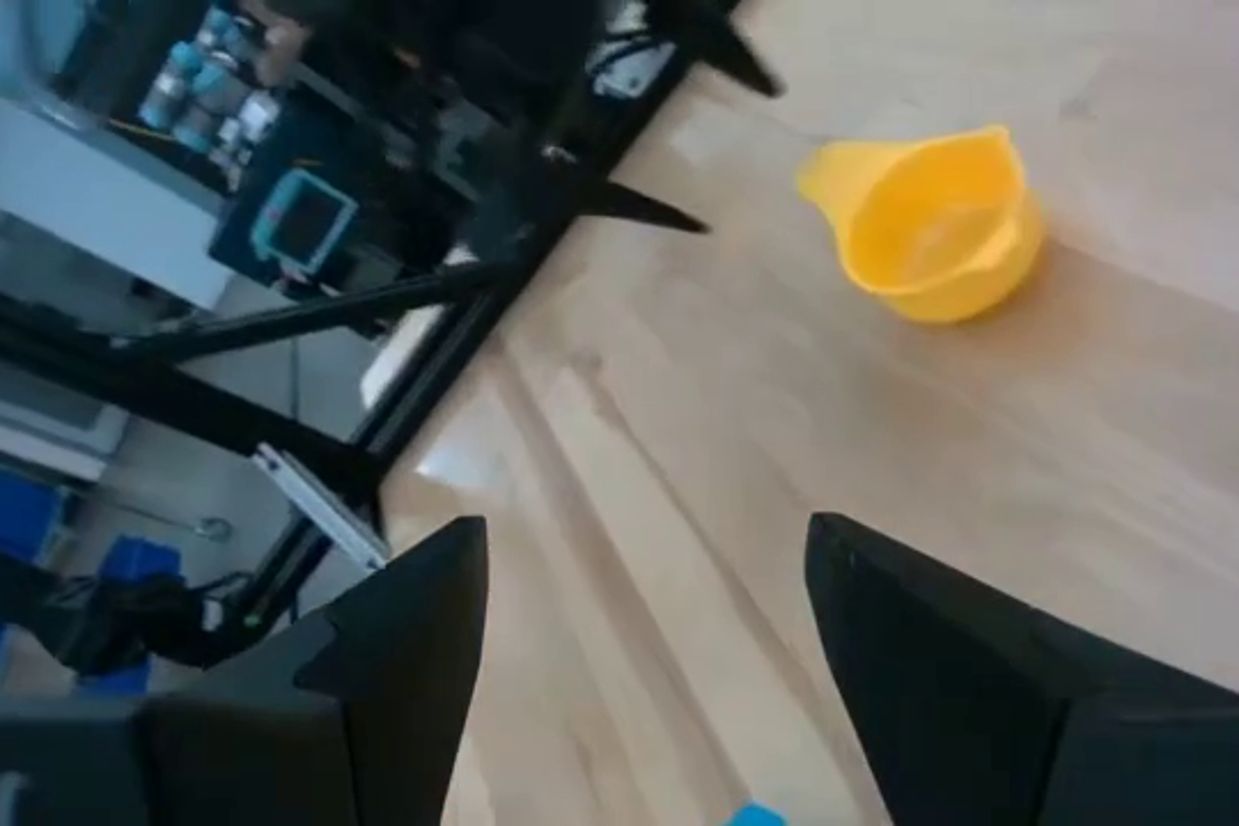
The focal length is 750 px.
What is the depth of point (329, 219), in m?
2.45
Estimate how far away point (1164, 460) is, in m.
0.23
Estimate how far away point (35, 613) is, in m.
0.64
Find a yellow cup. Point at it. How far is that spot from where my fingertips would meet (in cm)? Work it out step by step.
Where the fingertips would meet: at (644, 545), depth ≈ 10.9 cm
Yellow cup: at (928, 205), depth ≈ 31.7 cm
Forward = object depth - fingertip depth = 31.7 - 10.9 = 20.8 cm
Right of the fingertips ≈ 14.2 cm
Down from the fingertips ≈ -11.0 cm
Distance = √(forward² + right² + down²) = √(20.8² + 14.2² + (-11.0)²) = 27.5 cm
